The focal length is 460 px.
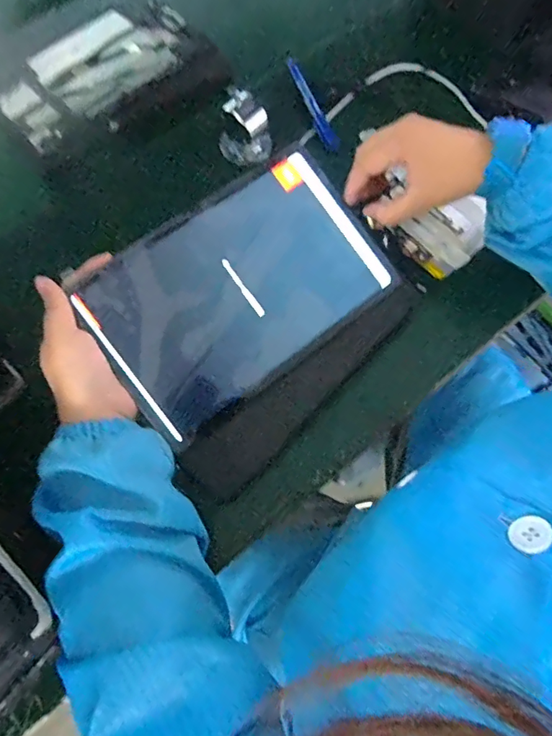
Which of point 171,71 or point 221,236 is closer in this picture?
point 221,236

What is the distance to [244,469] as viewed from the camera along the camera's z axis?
0.409m

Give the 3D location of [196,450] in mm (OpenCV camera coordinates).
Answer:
(-69, 71, 401)

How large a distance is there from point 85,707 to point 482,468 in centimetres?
26.2

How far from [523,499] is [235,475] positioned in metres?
0.235

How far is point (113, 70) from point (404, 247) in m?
0.378

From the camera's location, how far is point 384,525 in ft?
0.978

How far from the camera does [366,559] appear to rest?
28.2 cm

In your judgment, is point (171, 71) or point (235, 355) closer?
point (235, 355)

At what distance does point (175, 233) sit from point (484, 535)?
0.298 meters

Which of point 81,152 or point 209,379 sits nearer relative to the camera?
point 209,379

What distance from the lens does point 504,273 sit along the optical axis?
1.496ft

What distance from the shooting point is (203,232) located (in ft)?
1.222

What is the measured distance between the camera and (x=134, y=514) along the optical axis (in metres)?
0.296

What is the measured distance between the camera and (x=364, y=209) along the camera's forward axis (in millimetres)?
402

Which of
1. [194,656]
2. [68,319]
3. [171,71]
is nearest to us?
[194,656]

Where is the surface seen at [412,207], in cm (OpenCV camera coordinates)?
(11.4, -13.4, 38.6)

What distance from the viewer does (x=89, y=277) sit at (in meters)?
0.352

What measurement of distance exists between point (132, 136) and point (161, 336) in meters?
0.263

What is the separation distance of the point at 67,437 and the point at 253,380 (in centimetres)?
14.4

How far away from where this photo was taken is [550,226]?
35.6cm

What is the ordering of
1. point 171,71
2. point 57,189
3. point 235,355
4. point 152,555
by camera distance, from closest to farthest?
point 152,555 → point 235,355 → point 57,189 → point 171,71

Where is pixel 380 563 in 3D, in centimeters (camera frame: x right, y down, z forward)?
(6.1, 11.4, 26.9)
